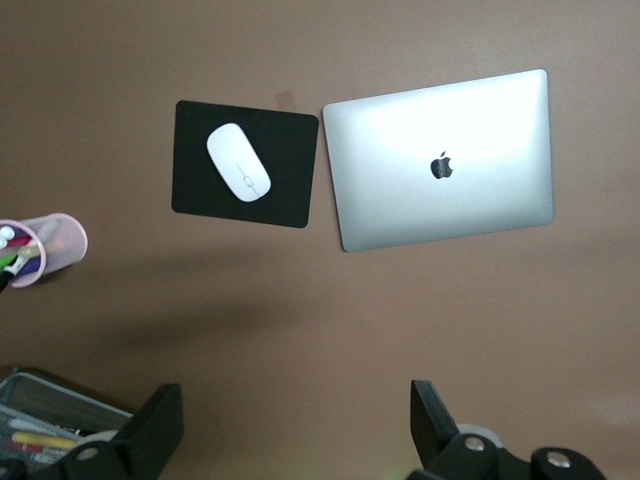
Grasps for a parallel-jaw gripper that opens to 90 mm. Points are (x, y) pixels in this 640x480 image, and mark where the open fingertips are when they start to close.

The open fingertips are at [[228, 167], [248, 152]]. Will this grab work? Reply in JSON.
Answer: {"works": false, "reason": "too_narrow"}

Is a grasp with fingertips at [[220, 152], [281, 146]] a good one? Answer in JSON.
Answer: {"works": false, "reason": "finger_hits_object"}

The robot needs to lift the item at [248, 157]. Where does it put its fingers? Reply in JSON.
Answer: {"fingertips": [[217, 176], [262, 149]]}

